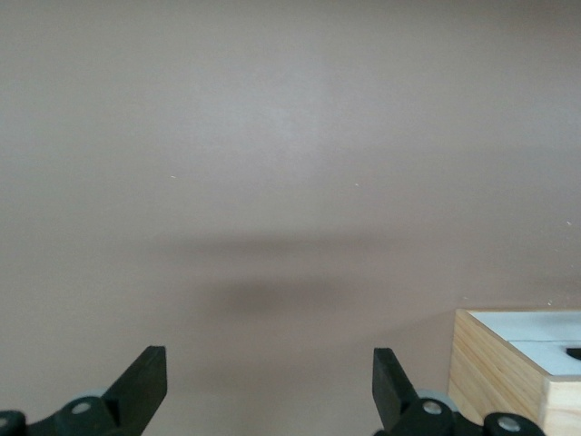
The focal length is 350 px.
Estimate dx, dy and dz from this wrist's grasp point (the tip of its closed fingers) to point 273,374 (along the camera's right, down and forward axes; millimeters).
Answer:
(-23, 193, 422)

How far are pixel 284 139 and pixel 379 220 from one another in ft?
0.63

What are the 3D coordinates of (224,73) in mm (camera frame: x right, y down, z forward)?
(-98, -212, 499)

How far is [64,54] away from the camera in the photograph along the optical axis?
0.48 meters

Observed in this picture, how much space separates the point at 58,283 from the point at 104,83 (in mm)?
313

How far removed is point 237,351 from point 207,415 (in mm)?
129

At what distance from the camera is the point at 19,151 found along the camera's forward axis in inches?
19.87

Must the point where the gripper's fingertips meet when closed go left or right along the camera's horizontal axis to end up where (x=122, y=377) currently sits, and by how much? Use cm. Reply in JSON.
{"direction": "left", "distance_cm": 5.0}

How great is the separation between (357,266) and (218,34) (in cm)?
39.8

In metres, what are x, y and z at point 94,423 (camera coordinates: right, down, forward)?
(-0.055, 0.056, 0.097)

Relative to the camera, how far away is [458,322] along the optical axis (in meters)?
0.58

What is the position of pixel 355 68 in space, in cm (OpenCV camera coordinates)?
(9.0, -22.2, 50.7)

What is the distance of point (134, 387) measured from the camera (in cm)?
12.2

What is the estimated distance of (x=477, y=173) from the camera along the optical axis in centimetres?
54.3

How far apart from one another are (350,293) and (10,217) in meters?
0.53

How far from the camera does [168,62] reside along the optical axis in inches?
19.41

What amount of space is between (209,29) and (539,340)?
62.2 cm

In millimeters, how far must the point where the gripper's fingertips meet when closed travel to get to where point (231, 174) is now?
393

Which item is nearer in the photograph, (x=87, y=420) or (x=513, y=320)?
(x=87, y=420)

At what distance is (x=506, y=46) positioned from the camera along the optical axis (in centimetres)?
51.2

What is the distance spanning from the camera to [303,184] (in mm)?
533

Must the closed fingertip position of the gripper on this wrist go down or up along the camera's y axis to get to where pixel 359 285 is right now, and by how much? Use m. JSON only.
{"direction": "down", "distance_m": 0.040}

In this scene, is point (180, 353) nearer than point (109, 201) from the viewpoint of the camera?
No

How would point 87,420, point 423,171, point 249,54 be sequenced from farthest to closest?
point 423,171, point 249,54, point 87,420

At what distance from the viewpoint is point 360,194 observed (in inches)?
21.26

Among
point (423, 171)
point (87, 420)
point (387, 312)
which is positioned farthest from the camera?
point (387, 312)
